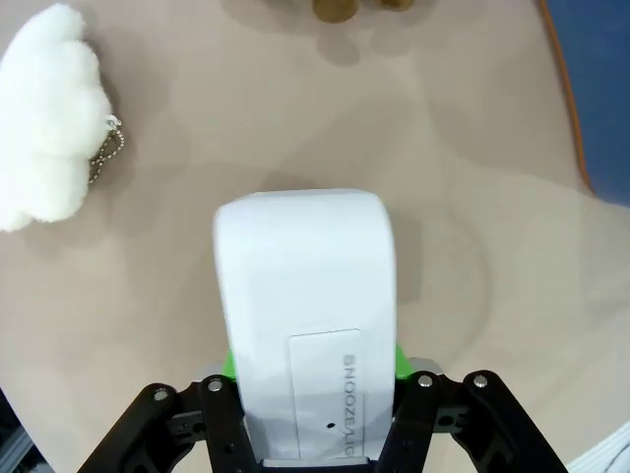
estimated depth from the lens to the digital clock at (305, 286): 4 inches
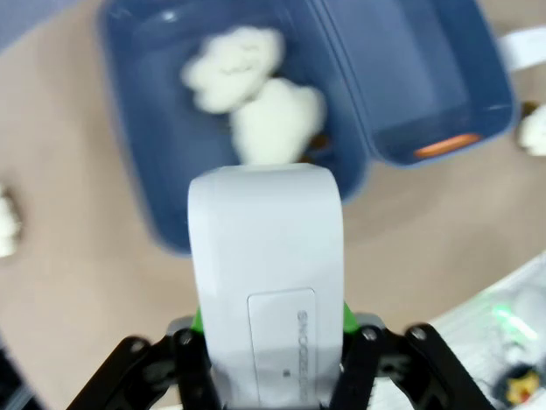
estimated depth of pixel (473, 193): 15 inches
